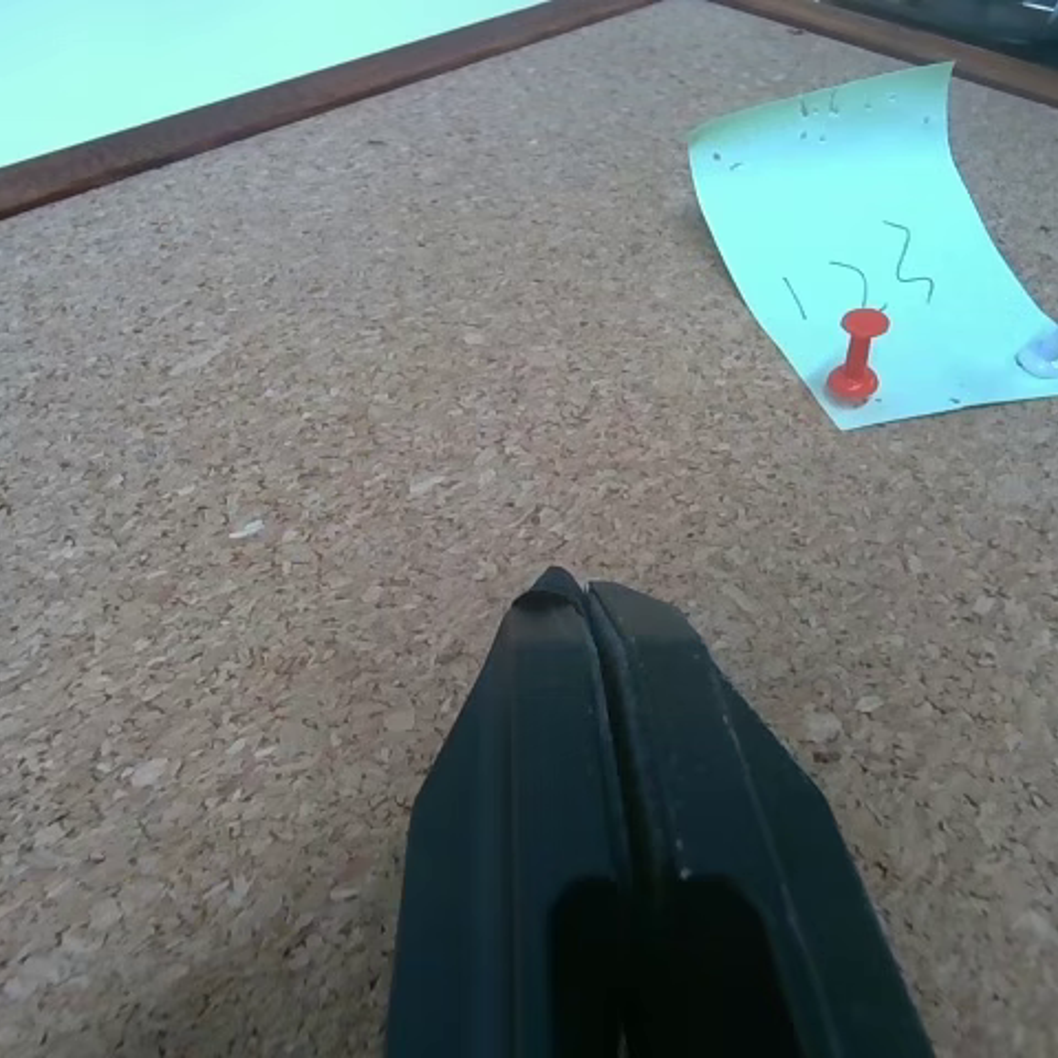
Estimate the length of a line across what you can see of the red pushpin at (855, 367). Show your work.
Actual span ~ 1.5 cm
Opposite edges: (848, 405), (866, 309)
Span in pixels = sqrt((866 - 848)**2 + (405 - 309)**2) = 98 px
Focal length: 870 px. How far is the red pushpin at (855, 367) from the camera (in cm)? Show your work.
Distance = focal length * actual span / span in pixels = 870 * 1.5 / 98 = 13.3 cm
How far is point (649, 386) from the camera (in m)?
0.140
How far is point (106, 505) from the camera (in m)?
0.121
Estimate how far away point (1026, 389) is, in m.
0.141
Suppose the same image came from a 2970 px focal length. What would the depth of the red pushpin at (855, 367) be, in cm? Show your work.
Distance = focal length * actual span / span in pixels = 2970 * 1.5 / 98 = 45.5 cm
